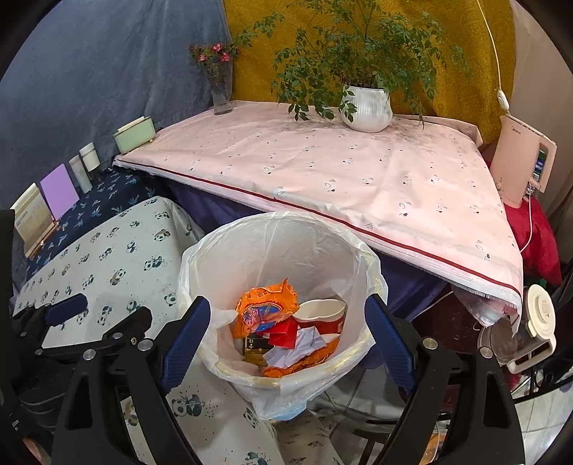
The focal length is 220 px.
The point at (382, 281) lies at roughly 0.24 m from the camera.
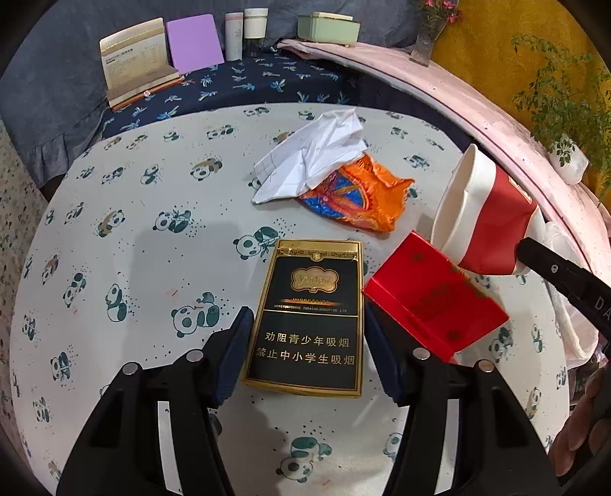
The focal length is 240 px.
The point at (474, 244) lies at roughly 0.13 m from the camera.
